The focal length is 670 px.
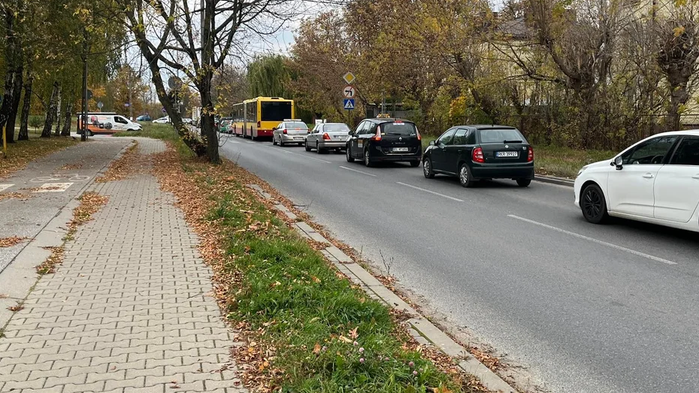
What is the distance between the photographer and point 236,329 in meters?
5.01

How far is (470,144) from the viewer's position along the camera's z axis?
52.4 ft

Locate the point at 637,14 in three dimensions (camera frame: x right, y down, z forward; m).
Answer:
(9.19, -5.80, 20.79)

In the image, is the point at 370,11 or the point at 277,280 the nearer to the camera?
the point at 277,280

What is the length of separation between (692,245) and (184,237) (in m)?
6.62

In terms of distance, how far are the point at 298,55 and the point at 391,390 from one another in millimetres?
47656

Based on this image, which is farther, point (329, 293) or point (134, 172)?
point (134, 172)

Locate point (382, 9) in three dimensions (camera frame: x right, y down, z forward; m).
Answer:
(1.75, -9.78, 34.58)

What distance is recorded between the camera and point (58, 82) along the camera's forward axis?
32.6 metres

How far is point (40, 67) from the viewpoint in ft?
83.1

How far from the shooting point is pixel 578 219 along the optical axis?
10815 millimetres

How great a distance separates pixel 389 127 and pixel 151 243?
1442 centimetres

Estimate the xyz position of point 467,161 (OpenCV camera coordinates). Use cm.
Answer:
(283, -85, 1590)

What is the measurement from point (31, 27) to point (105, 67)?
47.2 feet

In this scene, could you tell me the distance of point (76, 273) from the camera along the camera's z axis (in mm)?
6904

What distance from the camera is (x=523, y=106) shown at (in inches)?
1089

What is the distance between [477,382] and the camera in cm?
404

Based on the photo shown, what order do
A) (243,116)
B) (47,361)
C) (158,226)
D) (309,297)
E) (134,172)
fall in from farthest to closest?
(243,116), (134,172), (158,226), (309,297), (47,361)

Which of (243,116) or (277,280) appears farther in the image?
(243,116)

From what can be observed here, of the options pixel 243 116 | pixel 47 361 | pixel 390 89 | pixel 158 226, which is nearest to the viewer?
pixel 47 361

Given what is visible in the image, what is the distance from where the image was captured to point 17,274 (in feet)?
21.9

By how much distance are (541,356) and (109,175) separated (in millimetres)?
14893

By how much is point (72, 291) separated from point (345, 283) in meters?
2.47
